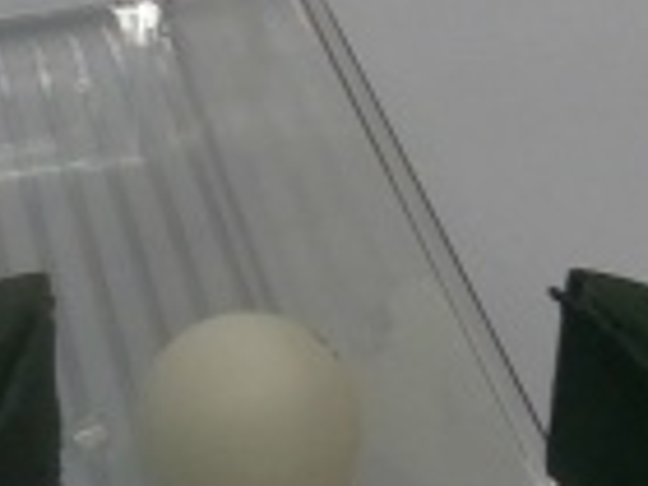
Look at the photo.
Input: Which is more close to camera, the small white ball at column 252, row 423 or the surface at column 118, row 118?
Output: small white ball at column 252, row 423
Input: what is distance of the surface at column 414, row 298 to the camera
Use centimetres.
Output: 23.0
Input: What's the distance to the surface at column 391, row 39 from the camera position, in centimetres?
Output: 27.9
Input: Estimate the real-world distance between the surface at column 414, row 298 and the small white ball at column 252, row 423. Use centimetres.
Output: 7.3
Input: Range to the surface at column 580, row 215, in centimetres?
Output: 25.3
Input: In this photo, does the surface at column 122, row 108 lie less than 20 centimeters from the point the shot was taken from?
Output: no
Input: In this picture, how far from the camera is the surface at column 344, row 303, in centimetres?
Output: 22.6
Input: Tell me how far into the scene the surface at column 631, row 229 sits, measured from the camera. Use centimetres.
Output: 25.2
